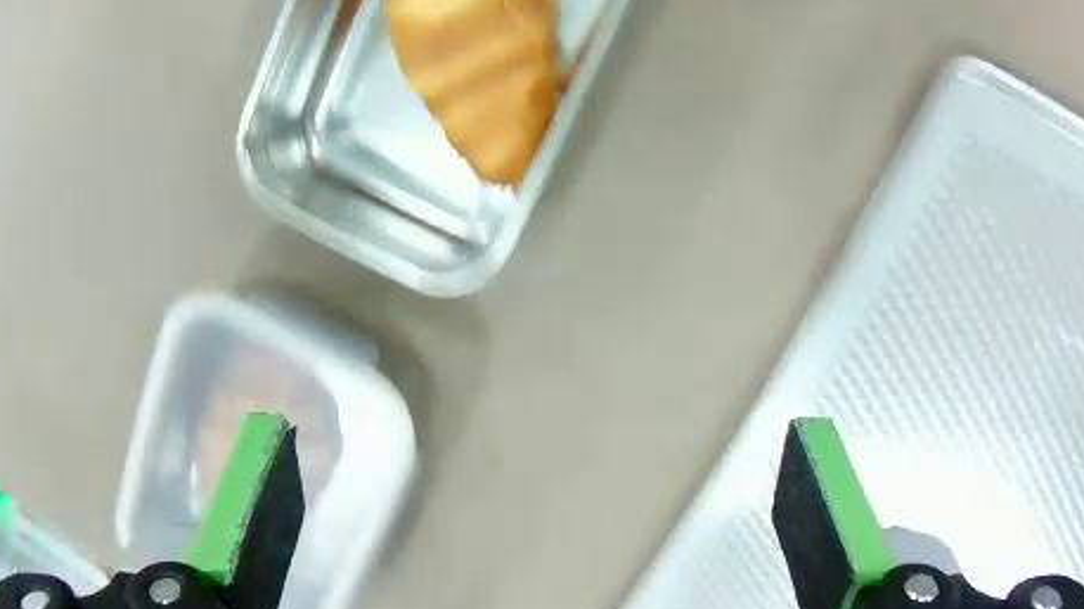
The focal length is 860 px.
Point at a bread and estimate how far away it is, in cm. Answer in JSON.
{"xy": [472, 8], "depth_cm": 33.5}
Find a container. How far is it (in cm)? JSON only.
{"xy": [344, 155], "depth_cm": 40.5}
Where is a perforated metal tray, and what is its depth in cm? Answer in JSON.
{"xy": [1044, 344], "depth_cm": 36.5}
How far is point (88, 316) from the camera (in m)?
0.455
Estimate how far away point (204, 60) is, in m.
0.411
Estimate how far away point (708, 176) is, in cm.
38.0
